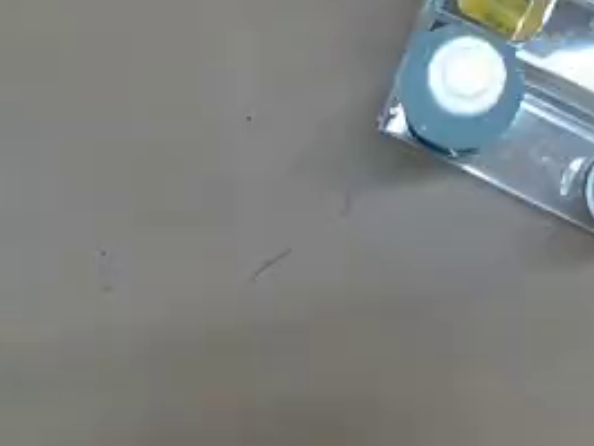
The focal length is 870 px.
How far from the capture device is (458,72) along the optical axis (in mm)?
426

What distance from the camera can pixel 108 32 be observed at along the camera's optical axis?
68.2 centimetres

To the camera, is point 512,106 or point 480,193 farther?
point 480,193

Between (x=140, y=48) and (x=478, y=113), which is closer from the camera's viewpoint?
(x=478, y=113)

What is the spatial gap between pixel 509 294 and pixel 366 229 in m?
0.120

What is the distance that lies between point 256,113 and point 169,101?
6.8cm

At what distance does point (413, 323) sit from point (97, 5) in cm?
34.5

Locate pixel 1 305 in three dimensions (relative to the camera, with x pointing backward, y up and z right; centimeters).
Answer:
(-70.5, -6.5, -23.0)

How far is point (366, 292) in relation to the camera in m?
0.667

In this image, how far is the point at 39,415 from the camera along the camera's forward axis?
706mm

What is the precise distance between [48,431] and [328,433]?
8.72 inches

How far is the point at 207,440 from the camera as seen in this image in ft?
2.261

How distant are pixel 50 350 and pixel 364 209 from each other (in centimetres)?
27.0

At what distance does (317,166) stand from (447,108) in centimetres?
23.9

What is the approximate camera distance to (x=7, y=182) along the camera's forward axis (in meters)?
0.699

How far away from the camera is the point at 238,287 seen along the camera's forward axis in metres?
0.679

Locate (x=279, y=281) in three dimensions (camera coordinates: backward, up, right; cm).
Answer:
(-67.5, -4.5, -1.3)

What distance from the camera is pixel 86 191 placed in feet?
2.268

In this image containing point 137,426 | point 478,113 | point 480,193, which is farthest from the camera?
point 137,426

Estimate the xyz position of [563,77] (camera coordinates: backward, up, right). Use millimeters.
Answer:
(-564, 97, 178)

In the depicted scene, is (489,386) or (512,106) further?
(489,386)

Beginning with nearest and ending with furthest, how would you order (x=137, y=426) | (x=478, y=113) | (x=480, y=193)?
(x=478, y=113) < (x=480, y=193) < (x=137, y=426)

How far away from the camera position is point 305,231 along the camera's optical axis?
67.0 centimetres
